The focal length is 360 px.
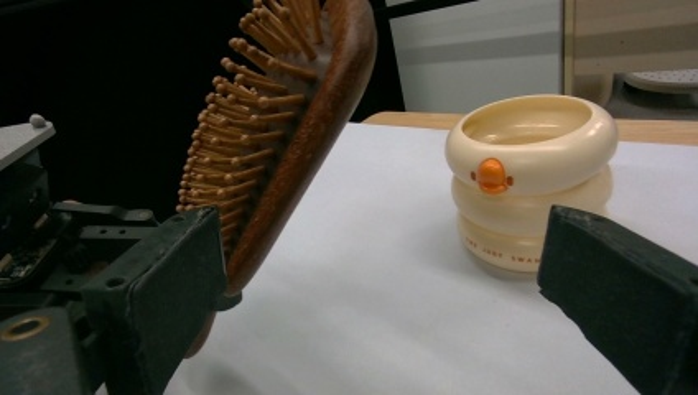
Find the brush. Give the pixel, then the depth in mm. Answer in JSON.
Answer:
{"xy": [283, 132], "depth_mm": 117}

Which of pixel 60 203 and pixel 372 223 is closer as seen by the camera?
pixel 60 203

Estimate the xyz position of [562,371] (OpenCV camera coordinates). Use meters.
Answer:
(0.115, 0.094, 0.191)

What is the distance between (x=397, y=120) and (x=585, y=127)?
16.89 inches

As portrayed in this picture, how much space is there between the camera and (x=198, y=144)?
6.09 inches

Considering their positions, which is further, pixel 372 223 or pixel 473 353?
pixel 372 223

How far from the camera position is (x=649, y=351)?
0.216ft

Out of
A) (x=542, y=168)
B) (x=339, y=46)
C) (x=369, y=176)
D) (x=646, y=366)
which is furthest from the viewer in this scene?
(x=369, y=176)

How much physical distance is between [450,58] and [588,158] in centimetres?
145.4

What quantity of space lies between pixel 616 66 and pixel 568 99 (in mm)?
1253

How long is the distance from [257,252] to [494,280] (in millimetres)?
188

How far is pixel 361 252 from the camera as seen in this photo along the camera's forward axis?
324mm

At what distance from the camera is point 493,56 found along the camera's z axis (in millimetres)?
1385

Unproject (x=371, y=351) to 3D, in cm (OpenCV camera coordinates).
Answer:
(1.5, 10.2, 23.6)

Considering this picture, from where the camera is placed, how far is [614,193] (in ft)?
0.960

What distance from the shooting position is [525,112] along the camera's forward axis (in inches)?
10.19

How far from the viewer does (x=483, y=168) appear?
21.4 cm

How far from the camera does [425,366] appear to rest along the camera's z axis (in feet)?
0.710
